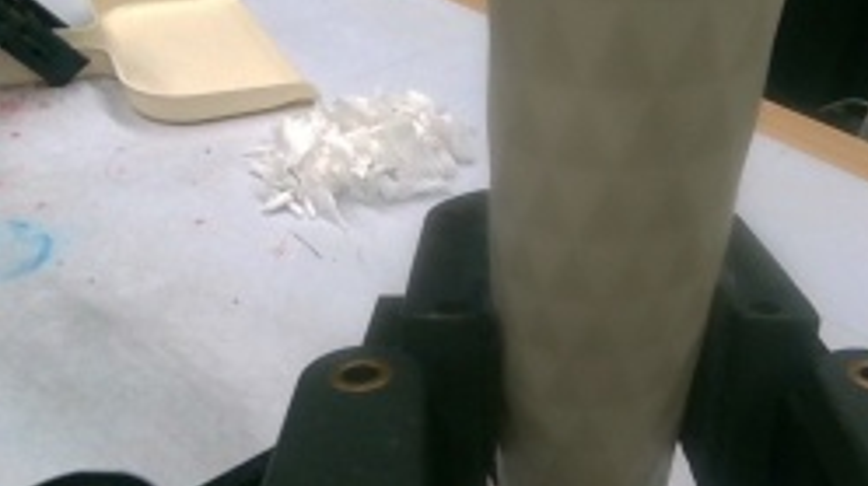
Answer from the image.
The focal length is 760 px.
Prompt: If the dustpan were shoved to the right across the picture, would it head toward the middle or the edge?
A. the edge B. the middle
Response: B

Prompt: Which vertical edge of the picture, left or right, is nearest to the dustpan?
A. left B. right
Response: A

